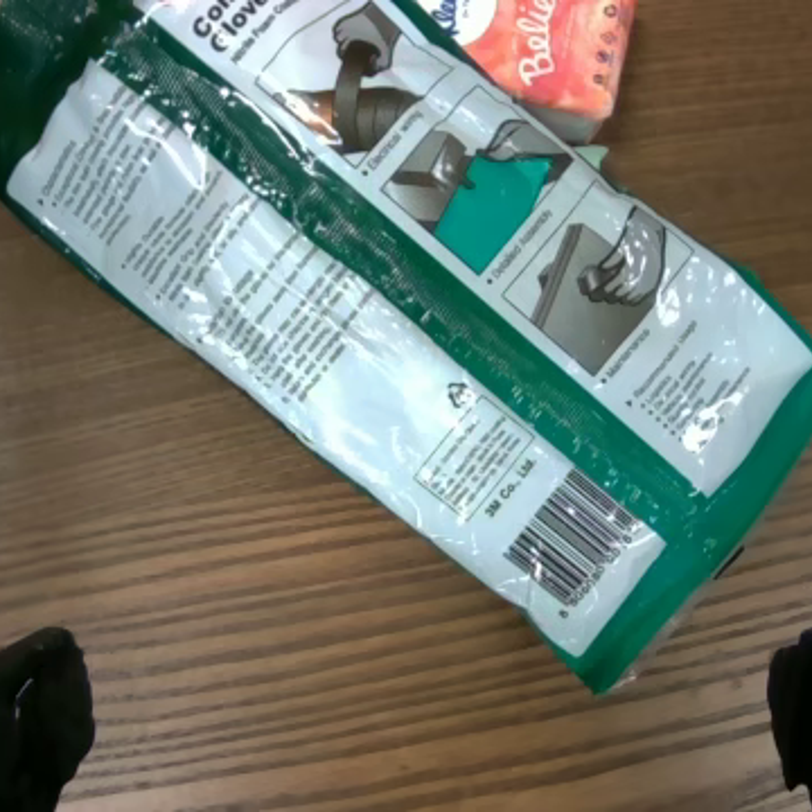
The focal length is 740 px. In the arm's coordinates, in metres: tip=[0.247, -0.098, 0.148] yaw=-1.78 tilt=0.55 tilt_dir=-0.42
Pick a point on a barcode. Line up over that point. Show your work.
Barcode: pixel (578, 533)
Spot straight below the gripper: (377, 539)
Offset right in the image ≈ 0.061 m
Offset up in the image ≈ 0.005 m
Image right, in the arm's axes = (cos(yaw), sin(yaw)) = (cos(-1.78), sin(-1.78)) = (-0.208, -0.978)
Image up, in the arm's axes = (-sin(yaw), cos(yaw)) = (0.978, -0.208)
Move = offset right * image right + offset up * image up = 0.061 * (-0.208, -0.978) + 0.005 * (0.978, -0.208) = (-0.008, -0.061) m
New position = tip + move = (0.247, -0.098) + (-0.008, -0.061) = (0.239, -0.159) m
Distance to move = sqrt((-0.008)^2 + (-0.061)^2) = 0.062 m
Lined up to begin with (within 0.02 m)? 0.062 >= 0.02, so no
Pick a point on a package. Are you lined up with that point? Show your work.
Package: pixel (553, 380)
Spot straight below the gripper: (377, 539)
Offset right in the image ≈ 0.050 m
Offset up in the image ≈ 0.053 m
Image right, in the arm's axes = (cos(yaw), sin(yaw)) = (cos(-1.78), sin(-1.78)) = (-0.208, -0.978)
Image up, in the arm's axes = (-sin(yaw), cos(yaw)) = (0.978, -0.208)
Move = offset right * image right + offset up * image up = 0.050 * (-0.208, -0.978) + 0.053 * (0.978, -0.208) = (0.041, -0.060) m
New position = tip + move = (0.247, -0.098) + (0.041, -0.060) = (0.288, -0.158) m
Distance to move = sqrt(0.041^2 + (-0.060)^2) = 0.073 m
Lined up (within 0.02 m)? 0.073 >= 0.02, so no
